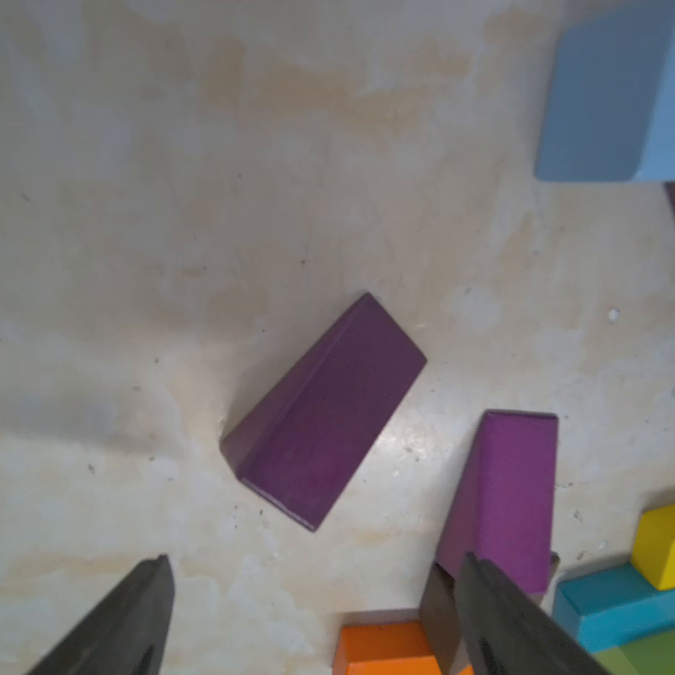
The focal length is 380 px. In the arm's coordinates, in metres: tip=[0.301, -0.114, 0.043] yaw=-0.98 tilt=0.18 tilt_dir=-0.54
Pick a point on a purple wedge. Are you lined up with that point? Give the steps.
Purple wedge: pixel (327, 414)
Going straight down, the gripper lands at: (299, 538)
Gap right in the image ≈ 0.009 m
Gap up in the image ≈ 0.031 m
Image right, in the arm's axes = (cos(yaw), sin(yaw)) = (cos(-0.98), sin(-0.98)) = (0.557, -0.830)
Image up, in the arm's axes = (-sin(yaw), cos(yaw)) = (0.830, 0.557)
Move = gap right · image right + gap up · image up = 0.009 · (0.557, -0.830) + 0.031 · (0.830, 0.557) = (0.031, 0.010) m
New position = tip + move = (0.301, -0.114) + (0.031, 0.010) = (0.332, -0.104) m
Distance to move = √(0.031² + 0.010²) = 0.033 m
Lined up (within 0.02 m)? 0.033 ≥ 0.02, so no
